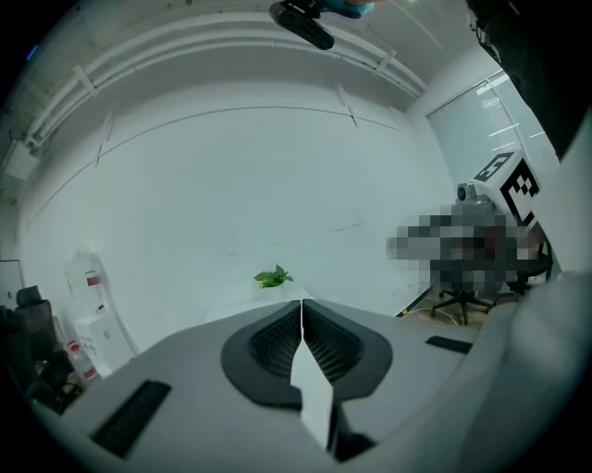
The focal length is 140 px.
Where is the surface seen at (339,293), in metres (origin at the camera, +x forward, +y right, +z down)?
(0.961, 0.318, 0.431)

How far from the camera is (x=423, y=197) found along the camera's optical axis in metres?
1.338

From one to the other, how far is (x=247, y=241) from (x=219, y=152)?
0.626 m

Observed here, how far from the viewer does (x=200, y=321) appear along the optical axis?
70.3 centimetres

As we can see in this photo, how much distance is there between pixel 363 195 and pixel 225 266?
3.726ft

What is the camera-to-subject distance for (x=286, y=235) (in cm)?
87.6

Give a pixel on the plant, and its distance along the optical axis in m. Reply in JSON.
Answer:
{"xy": [273, 277], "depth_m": 0.737}

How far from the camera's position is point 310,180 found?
937mm

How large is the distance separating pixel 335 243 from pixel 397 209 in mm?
794

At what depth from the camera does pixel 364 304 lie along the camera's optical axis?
3.358 feet

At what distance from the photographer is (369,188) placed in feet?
3.548

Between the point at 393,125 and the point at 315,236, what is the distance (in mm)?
1860

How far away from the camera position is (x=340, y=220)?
0.985m

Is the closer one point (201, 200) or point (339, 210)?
point (201, 200)

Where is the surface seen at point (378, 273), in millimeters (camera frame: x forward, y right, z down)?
(1069, 701, 332)

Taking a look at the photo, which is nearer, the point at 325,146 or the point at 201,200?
the point at 201,200

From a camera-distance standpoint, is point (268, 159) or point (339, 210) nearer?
point (268, 159)

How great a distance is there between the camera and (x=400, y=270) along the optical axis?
1.153 m
